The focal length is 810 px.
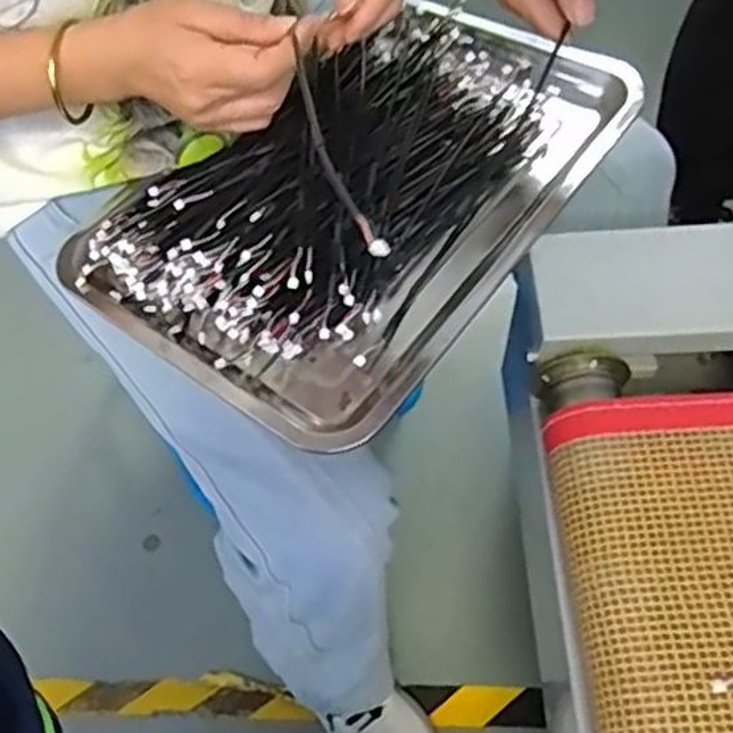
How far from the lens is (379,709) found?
2.947ft

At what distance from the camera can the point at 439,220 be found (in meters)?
0.586

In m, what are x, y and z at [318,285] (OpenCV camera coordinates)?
(-0.033, -0.055, 0.550)

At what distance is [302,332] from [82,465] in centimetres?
78.2

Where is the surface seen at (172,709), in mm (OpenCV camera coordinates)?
(-235, 416, 984)

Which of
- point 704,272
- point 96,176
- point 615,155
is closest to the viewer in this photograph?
point 704,272

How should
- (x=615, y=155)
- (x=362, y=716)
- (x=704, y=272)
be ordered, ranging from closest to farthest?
1. (x=704, y=272)
2. (x=615, y=155)
3. (x=362, y=716)

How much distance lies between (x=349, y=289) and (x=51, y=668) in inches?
31.80

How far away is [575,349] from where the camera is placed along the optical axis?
1.689ft

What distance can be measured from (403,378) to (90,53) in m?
0.280

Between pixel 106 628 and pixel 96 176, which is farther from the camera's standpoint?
pixel 106 628

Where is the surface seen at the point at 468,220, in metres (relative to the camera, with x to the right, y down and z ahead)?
(0.074, -0.106, 0.589)

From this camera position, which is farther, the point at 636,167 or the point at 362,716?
the point at 362,716

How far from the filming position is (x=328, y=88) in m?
0.621

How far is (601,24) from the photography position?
6.834 ft

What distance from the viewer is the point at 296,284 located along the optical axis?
1.779 feet

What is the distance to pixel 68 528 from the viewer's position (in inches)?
46.11

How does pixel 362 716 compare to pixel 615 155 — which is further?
pixel 362 716

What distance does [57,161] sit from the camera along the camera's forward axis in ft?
1.999

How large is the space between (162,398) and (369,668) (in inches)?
14.01

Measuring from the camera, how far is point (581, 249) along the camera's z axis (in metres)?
0.549

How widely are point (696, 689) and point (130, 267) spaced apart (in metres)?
0.428

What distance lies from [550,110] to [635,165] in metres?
0.123
